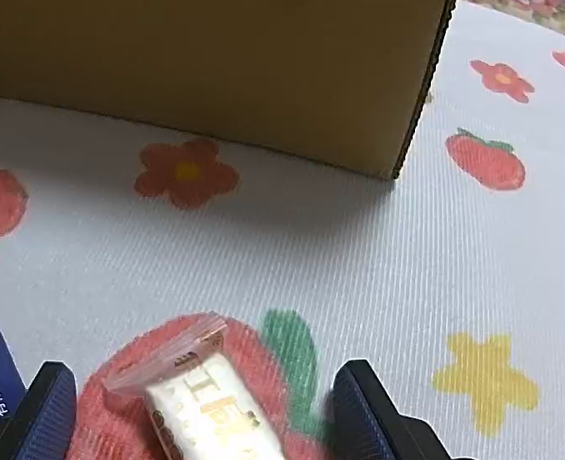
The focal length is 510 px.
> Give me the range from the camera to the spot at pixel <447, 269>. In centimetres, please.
I'd estimate 15.4 centimetres.
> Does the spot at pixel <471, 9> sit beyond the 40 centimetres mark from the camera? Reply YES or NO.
NO
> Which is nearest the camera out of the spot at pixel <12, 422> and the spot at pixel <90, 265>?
The spot at pixel <12, 422> is in front.
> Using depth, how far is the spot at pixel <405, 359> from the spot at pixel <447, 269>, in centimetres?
About 3.6 centimetres.
